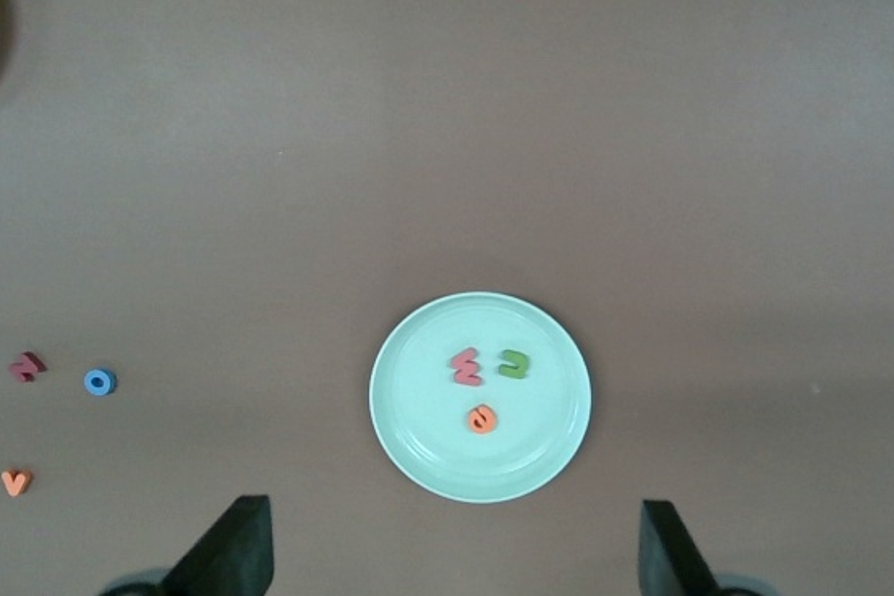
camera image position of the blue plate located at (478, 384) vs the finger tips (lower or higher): higher
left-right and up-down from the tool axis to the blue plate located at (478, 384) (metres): 0.008 to the left, 0.079 down
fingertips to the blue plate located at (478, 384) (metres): 0.416
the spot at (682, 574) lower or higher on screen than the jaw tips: lower
